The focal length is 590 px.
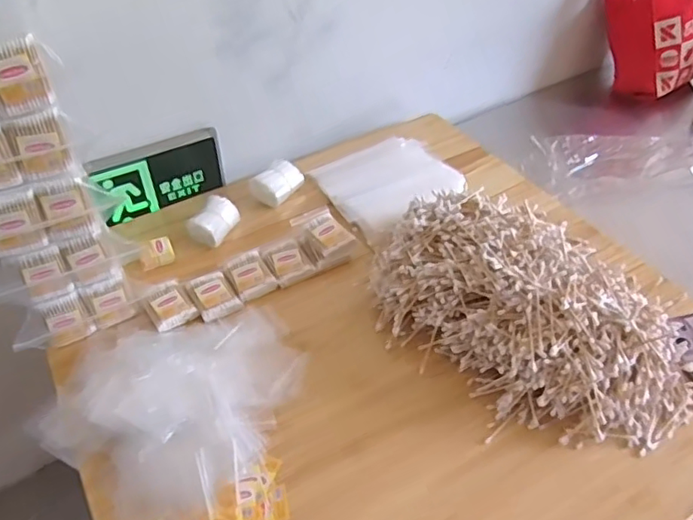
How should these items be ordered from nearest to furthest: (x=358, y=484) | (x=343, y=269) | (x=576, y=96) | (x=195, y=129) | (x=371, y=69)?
(x=358, y=484), (x=343, y=269), (x=195, y=129), (x=371, y=69), (x=576, y=96)

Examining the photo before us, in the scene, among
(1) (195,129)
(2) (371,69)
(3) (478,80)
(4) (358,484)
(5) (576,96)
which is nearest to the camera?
(4) (358,484)

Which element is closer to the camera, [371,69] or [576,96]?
[371,69]

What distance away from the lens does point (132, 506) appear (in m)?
0.597

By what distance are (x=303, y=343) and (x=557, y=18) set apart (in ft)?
3.126

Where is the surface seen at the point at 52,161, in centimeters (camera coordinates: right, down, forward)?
(-31.8, -10.6, 63.7)

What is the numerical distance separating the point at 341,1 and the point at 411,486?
759 millimetres

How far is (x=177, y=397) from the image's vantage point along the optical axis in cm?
65.6

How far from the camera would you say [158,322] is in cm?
76.6

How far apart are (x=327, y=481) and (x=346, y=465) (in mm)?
28

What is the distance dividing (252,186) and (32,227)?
13.94 inches

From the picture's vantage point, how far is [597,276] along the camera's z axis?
0.677 meters

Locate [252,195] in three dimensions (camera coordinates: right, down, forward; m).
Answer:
(-0.151, -0.104, 0.951)

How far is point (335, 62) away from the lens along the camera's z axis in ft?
3.347

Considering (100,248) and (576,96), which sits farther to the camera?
(576,96)

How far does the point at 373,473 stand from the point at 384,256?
267 mm

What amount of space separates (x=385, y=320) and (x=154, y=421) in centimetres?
30.3

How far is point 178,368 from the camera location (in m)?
0.681

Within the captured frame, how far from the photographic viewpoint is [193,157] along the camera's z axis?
945 mm

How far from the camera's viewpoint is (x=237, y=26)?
0.899 m

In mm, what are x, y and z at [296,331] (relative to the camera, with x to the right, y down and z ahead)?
(-64, 91, 749)

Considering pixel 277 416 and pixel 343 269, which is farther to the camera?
pixel 343 269

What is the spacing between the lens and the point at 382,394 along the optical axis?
0.686m
